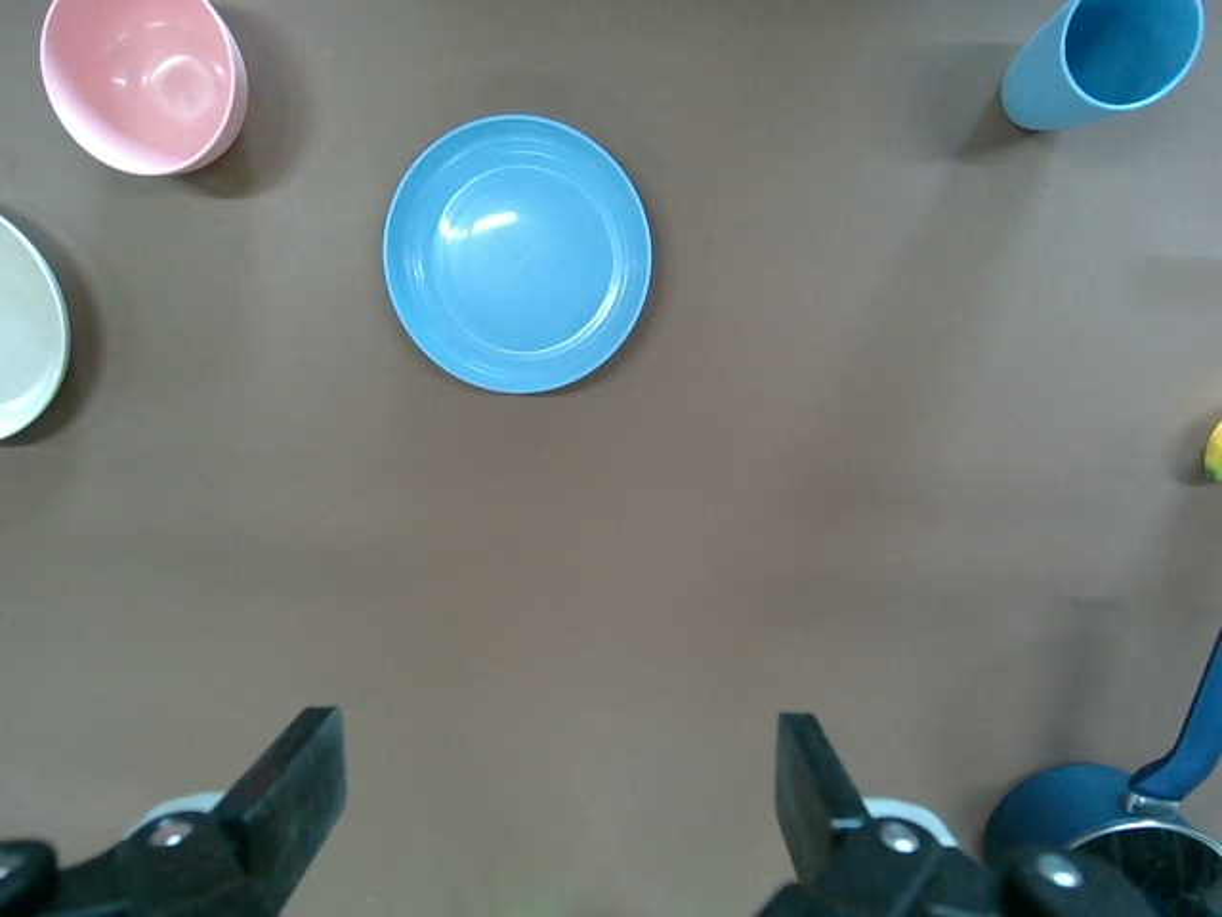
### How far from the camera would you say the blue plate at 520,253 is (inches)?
22.0

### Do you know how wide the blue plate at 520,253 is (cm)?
20.1

